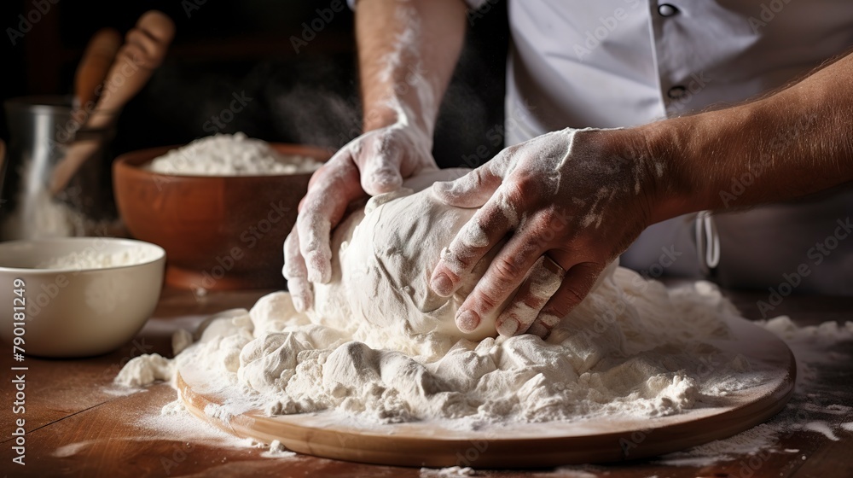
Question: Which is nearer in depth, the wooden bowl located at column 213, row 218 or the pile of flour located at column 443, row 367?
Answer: the pile of flour

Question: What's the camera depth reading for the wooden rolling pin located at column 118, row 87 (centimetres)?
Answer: around 129.4 cm

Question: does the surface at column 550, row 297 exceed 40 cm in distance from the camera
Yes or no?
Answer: yes

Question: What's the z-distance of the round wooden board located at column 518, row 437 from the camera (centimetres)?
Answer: around 75.8 cm

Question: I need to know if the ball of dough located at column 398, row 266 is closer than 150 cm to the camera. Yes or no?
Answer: yes

